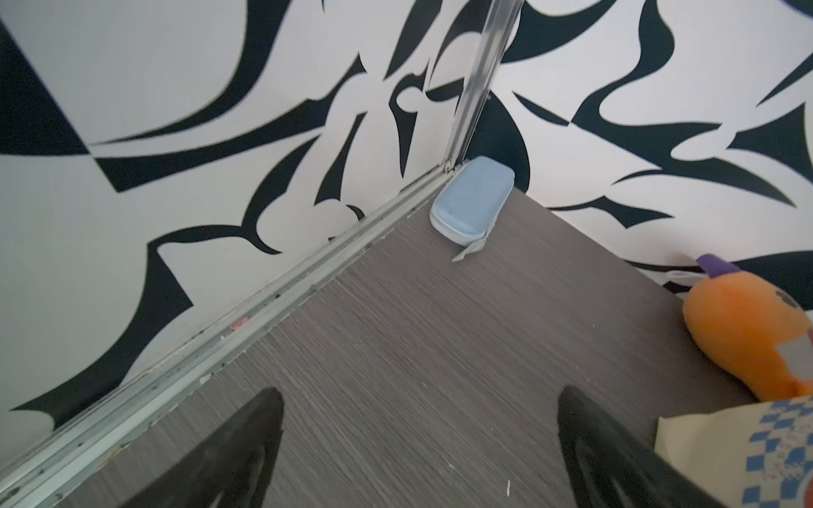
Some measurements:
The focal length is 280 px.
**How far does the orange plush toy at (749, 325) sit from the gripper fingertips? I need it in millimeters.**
425 mm in a straight line.

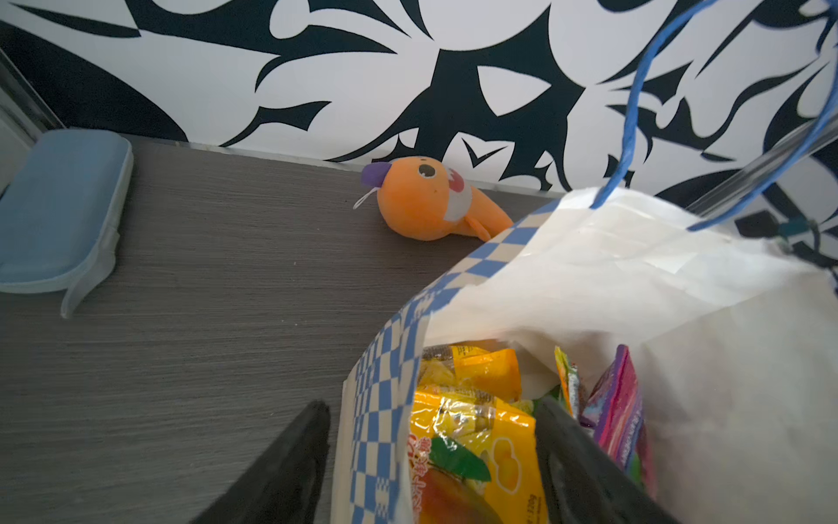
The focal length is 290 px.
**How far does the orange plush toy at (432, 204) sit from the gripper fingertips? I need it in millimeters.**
273 mm in a straight line.

